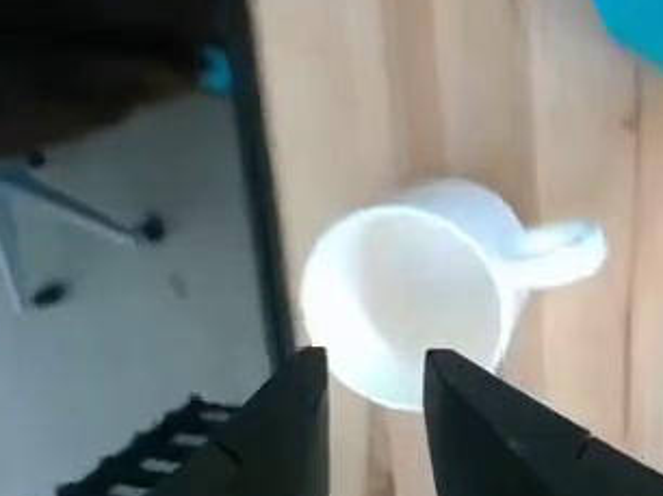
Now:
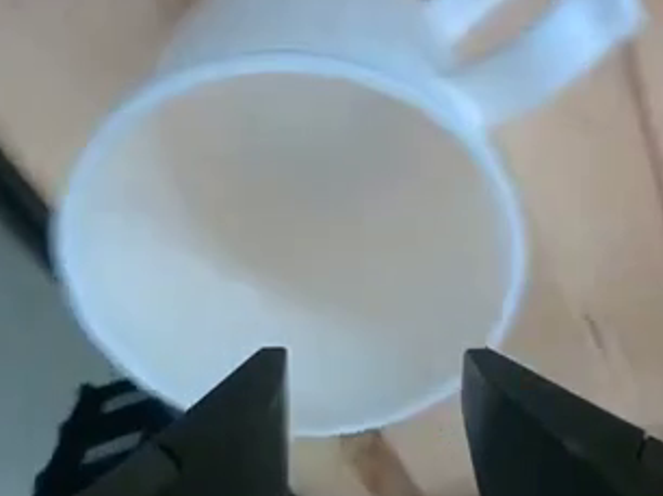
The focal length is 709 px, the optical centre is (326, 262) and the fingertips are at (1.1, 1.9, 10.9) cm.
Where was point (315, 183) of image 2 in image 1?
[434, 298]
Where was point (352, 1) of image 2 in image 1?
[488, 213]
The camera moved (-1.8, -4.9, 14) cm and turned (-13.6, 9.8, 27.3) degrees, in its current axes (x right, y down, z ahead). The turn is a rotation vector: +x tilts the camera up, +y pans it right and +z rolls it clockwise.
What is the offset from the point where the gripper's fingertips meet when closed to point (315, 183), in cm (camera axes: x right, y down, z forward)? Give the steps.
Same point in image 1: (434, 298)
Lens distortion: small
With the camera's turn undone = (434, 298) rotated by (13.6, -9.8, -27.3) degrees = (281, 109)
Shift in y = 109 - 183 = -74 px
Pixels from centre = 109 - 262 = -153 px
Depth = (focal length * move down - pixels from centre * move ahead) / shift = (709 * (-4.9) - (-153) * 14) / (-74) = (-3474.1 - (-2142)) / (-74) = -1332.1 / (-74) = 18.0 cm
Right of the camera = (x - centre x) * depth / focal length = (315 - 326) * 18.0 / 709 = -0.3 cm
Down from the camera = (y - centre y) * depth / focal length = (183 - 262) * 18.0 / 709 = -2.0 cm
Offset = (right, down, depth) - fingertips = (-0.3, -2.0, 18.0) - (1.1, 1.9, 10.9) = (-1.4, -3.9, 7.1) cm
Between the fingers? no
